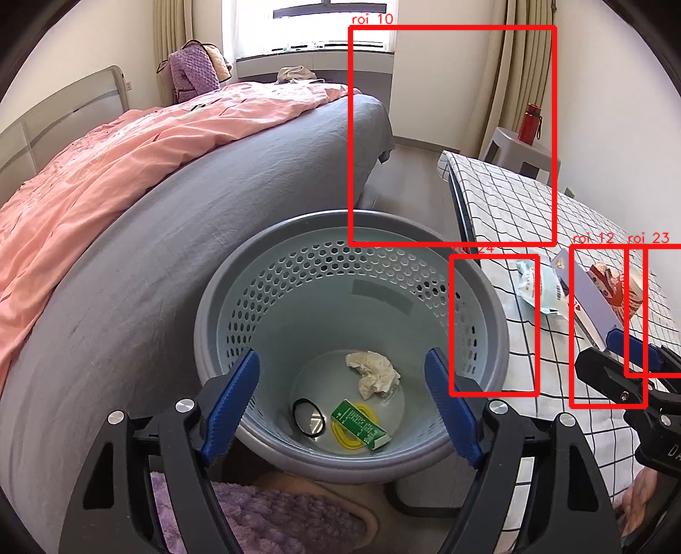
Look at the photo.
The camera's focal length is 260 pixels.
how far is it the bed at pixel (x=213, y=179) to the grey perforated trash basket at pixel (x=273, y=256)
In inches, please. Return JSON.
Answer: {"value_in": 6.5}
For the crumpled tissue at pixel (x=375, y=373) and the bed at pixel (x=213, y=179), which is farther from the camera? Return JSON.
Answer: {"value": "crumpled tissue"}
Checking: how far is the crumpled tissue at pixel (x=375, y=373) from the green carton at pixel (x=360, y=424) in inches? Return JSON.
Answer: {"value_in": 3.9}
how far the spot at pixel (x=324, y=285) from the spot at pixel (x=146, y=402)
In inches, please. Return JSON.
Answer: {"value_in": 10.2}
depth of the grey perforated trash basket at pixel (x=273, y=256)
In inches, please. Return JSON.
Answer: {"value_in": 10.9}
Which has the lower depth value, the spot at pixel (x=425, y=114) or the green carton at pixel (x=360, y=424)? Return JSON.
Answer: {"value": "green carton at pixel (x=360, y=424)"}
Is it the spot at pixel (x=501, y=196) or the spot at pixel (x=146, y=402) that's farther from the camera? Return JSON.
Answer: {"value": "spot at pixel (x=501, y=196)"}
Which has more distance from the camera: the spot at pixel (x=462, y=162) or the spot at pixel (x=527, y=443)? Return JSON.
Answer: {"value": "spot at pixel (x=462, y=162)"}
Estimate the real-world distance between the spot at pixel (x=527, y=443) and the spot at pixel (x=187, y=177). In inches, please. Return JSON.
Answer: {"value_in": 17.3}
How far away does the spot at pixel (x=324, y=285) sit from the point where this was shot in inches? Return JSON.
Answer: {"value_in": 13.7}
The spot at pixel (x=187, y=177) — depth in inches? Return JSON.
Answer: {"value_in": 12.3}
